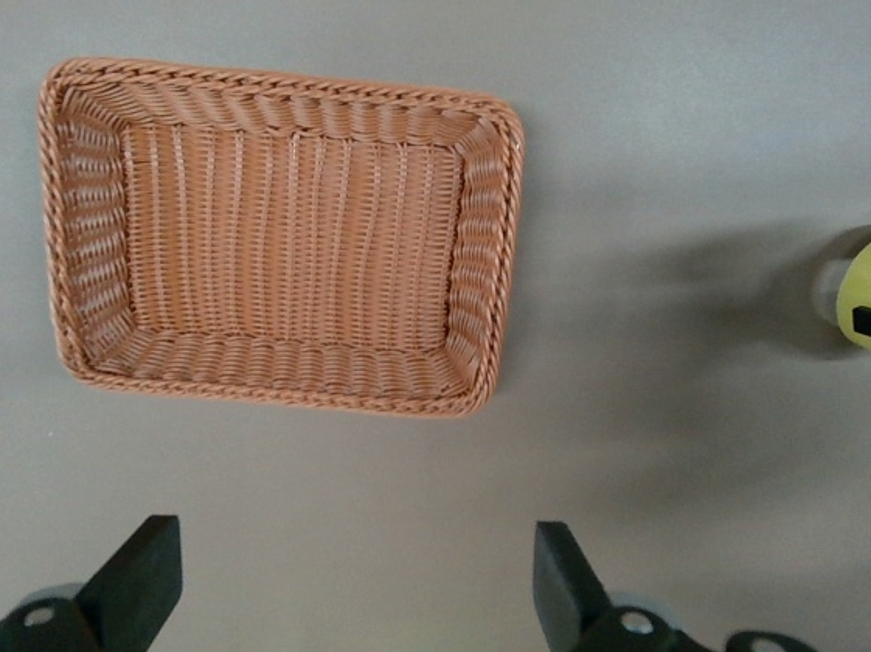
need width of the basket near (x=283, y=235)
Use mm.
I'd estimate 243 millimeters.

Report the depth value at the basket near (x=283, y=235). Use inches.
20 inches from the camera.

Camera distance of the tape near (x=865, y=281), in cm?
Roughly 47 centimeters.

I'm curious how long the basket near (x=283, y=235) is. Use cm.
That's around 35 centimeters.

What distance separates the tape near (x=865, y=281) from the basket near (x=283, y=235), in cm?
Close to 47 centimeters.

